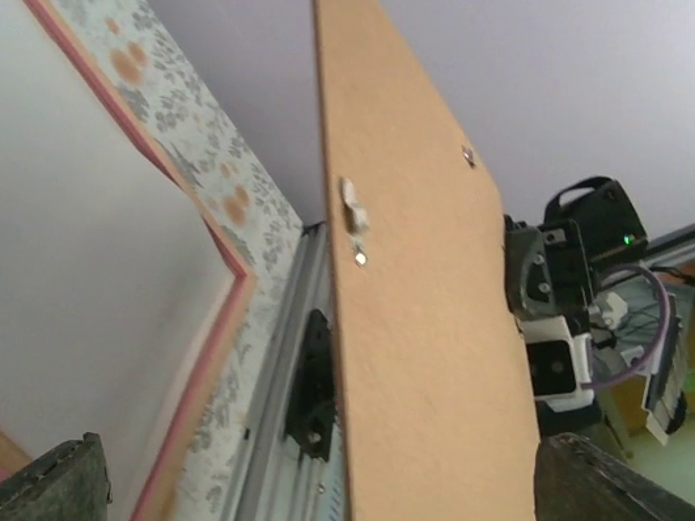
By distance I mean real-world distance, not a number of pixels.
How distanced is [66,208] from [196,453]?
0.22 m

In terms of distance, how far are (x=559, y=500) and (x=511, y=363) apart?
0.839ft

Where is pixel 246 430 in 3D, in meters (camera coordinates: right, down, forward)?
(-0.094, 0.157, 0.518)

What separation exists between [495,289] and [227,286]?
320 mm

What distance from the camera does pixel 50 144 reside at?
43.9 centimetres

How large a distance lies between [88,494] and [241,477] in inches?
16.94

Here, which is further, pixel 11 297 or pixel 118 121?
pixel 118 121

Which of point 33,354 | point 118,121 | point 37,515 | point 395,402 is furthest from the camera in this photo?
point 118,121

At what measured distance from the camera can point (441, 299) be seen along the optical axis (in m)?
0.23

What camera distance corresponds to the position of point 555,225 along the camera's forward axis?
435 millimetres

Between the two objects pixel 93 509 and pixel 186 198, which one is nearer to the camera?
pixel 93 509

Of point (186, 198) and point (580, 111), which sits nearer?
point (186, 198)

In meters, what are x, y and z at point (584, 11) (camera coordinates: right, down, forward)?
(0.289, -0.305, 0.712)

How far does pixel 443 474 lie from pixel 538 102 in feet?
2.27

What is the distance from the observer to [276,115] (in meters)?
0.81

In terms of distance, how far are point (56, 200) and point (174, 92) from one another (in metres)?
0.28

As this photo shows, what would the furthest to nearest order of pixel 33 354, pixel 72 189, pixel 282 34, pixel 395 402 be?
pixel 282 34 > pixel 72 189 > pixel 33 354 > pixel 395 402

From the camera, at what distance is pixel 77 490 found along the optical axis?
0.267 feet

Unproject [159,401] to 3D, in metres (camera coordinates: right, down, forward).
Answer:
(-0.147, 0.109, 0.429)

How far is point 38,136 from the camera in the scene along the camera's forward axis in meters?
0.43

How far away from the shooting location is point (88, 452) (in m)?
0.09

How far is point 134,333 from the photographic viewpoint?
0.43 m

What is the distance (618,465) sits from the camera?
79mm
